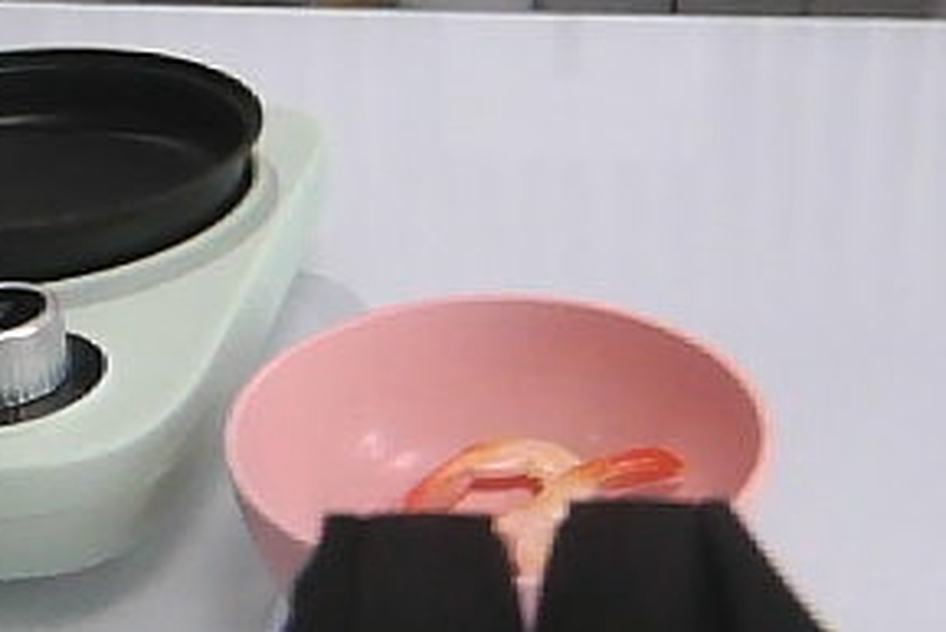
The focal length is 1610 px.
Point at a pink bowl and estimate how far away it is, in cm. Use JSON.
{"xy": [387, 391], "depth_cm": 44.1}
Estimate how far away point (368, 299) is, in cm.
58.7
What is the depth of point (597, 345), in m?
0.446
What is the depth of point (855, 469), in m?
0.484
